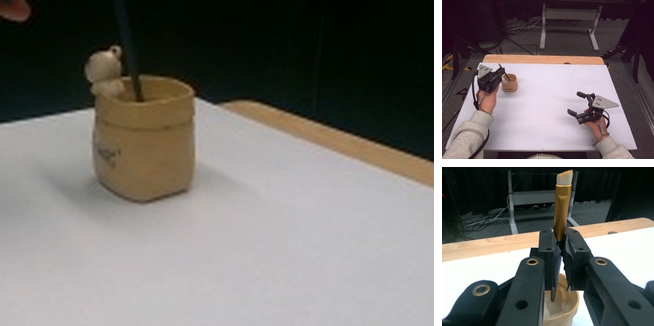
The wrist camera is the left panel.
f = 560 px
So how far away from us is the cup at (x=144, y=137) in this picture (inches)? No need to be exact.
That's 15 inches.
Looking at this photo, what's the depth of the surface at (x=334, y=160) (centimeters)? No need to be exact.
51 centimeters.
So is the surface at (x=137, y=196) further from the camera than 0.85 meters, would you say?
No
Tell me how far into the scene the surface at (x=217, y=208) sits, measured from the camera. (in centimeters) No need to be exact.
Estimated at 41 centimeters.
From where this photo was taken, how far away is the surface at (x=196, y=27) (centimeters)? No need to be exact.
124 centimeters from the camera.
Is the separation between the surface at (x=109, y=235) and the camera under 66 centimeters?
Yes
